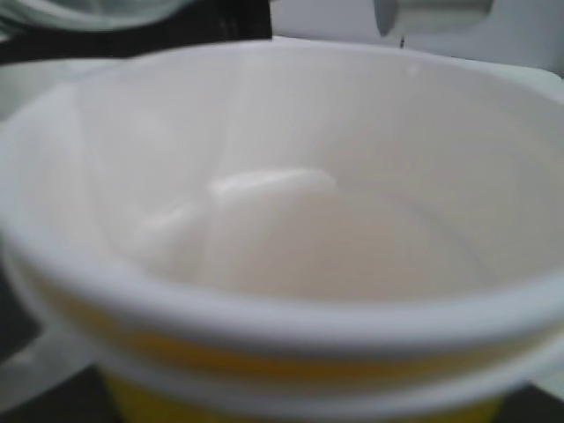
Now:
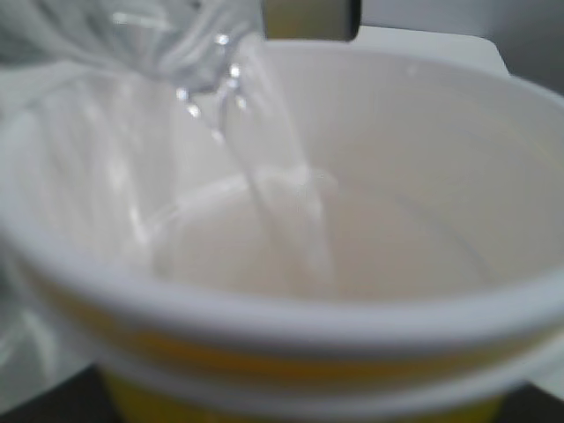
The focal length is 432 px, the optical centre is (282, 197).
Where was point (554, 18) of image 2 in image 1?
out of view
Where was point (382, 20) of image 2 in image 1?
[443, 49]
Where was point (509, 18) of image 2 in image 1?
out of view
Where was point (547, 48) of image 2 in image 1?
out of view
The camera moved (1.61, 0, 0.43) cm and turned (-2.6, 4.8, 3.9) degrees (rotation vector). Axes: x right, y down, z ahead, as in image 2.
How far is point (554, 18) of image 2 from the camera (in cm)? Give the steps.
In image 1: out of view, so can't triangulate
Depth by eye ≈ 48.8 cm
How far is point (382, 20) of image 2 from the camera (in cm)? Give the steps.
In image 1: (443, 49)
Lens distortion: small
Without the rotation = (443, 49) rotated by (2.6, -4.8, -3.9) degrees = (394, 22)
Shift in x = 394 - 382 = 12 px
Pixels from centre = 394 - 282 = 112 px
Depth = (focal length × move right - pixels from centre × move ahead) / shift = (432 × 1.61 - 112 × 0.43) / 12 = (695.52 - 48.16) / 12 = 647.36 / 12 = 53.9 cm
